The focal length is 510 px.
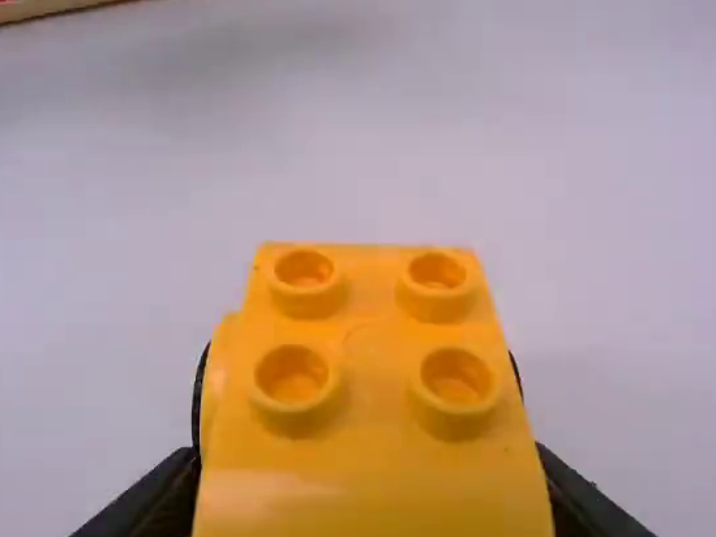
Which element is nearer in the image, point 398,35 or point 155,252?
point 155,252

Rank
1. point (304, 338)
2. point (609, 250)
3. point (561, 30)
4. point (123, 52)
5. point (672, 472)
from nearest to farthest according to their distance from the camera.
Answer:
point (304, 338)
point (672, 472)
point (609, 250)
point (561, 30)
point (123, 52)

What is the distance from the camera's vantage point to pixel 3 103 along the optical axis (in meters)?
0.287

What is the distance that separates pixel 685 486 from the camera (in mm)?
119

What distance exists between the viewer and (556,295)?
16.2 centimetres

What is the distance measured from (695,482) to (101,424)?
0.514 feet

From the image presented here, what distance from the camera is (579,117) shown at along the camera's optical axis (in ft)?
0.752

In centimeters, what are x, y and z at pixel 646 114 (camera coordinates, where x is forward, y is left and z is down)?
(22.7, -12.8, -6.8)

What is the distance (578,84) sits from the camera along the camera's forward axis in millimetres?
249

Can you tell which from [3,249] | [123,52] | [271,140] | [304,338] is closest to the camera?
[304,338]

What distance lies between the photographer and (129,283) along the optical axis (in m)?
0.182

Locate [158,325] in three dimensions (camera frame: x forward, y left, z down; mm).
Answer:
(167, 66, 19)

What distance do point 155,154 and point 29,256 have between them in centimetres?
7.1

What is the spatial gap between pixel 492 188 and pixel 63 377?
164 millimetres

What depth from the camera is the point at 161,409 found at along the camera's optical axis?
5.73 inches

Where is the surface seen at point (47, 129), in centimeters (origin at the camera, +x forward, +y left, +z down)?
(26.2, 15.9, -7.1)

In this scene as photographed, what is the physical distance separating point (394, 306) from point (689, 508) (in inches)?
3.90

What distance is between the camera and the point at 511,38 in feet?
0.946

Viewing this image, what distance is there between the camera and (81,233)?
203 mm

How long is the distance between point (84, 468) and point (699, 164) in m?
0.238

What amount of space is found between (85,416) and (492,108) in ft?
0.675

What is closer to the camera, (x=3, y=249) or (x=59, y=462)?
(x=59, y=462)

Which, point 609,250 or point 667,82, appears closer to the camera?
point 609,250
